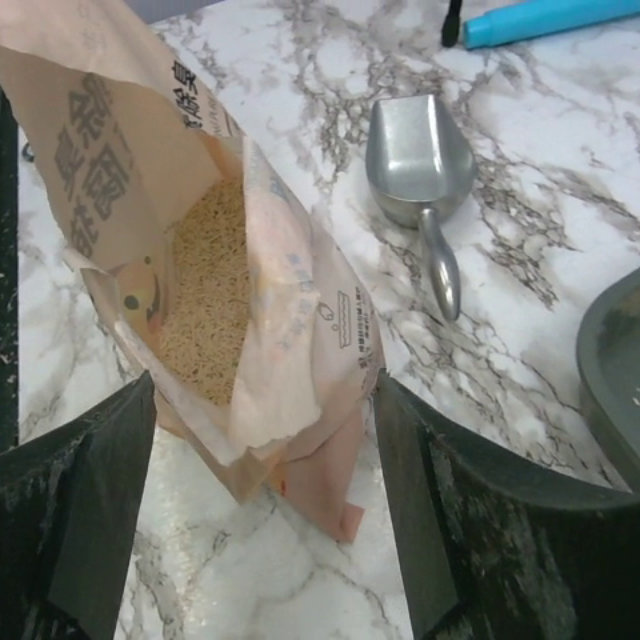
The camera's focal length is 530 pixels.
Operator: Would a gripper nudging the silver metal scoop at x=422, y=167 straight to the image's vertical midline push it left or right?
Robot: left
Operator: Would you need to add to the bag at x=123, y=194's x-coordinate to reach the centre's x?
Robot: yes
